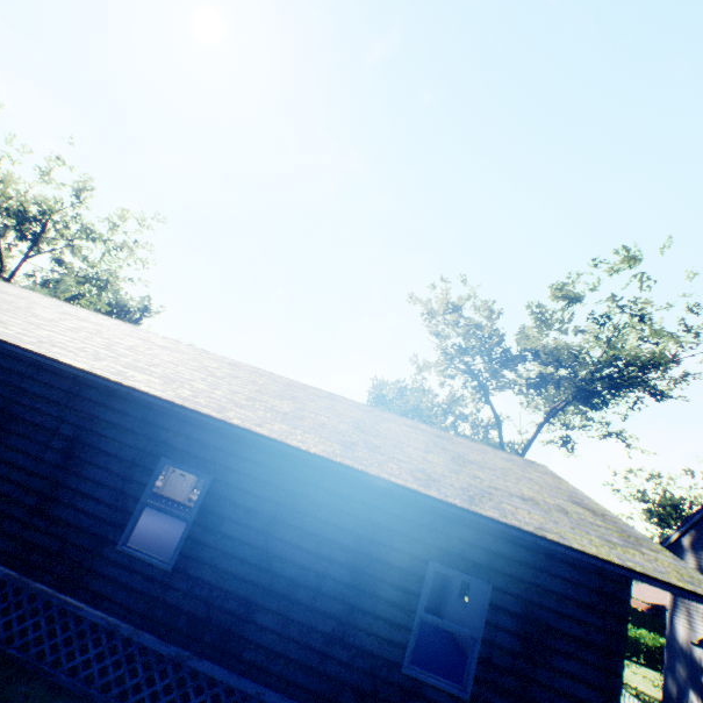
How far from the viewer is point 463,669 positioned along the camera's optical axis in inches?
364

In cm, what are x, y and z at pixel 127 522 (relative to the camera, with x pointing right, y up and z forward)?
(-388, -298, 633)

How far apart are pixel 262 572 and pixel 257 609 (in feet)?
1.73

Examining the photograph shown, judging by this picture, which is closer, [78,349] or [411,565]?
[411,565]

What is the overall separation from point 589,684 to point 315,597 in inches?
168

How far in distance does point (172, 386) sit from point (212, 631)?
4.01 metres

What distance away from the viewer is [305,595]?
5892mm

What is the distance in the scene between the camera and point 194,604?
5875mm

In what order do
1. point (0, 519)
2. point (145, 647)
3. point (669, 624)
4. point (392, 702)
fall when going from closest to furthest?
point (392, 702) → point (0, 519) → point (145, 647) → point (669, 624)

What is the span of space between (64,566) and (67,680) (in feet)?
5.34

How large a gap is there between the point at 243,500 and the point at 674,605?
77.0 ft

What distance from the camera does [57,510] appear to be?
6.42m

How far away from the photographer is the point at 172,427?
6.90 metres

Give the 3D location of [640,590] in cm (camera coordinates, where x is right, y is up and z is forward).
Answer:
(4245, -3543, 5393)

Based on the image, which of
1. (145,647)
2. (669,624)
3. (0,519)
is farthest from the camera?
(669,624)

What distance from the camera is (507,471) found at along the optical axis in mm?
8590

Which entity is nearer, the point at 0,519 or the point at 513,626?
the point at 513,626

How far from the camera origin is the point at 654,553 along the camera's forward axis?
576 centimetres

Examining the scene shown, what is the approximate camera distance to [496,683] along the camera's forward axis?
5.44 m

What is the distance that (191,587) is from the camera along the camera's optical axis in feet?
19.6

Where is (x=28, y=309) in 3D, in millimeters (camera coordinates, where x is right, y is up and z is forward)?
(-8483, 1046, 9743)

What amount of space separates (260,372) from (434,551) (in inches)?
302

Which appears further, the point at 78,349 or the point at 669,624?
the point at 669,624
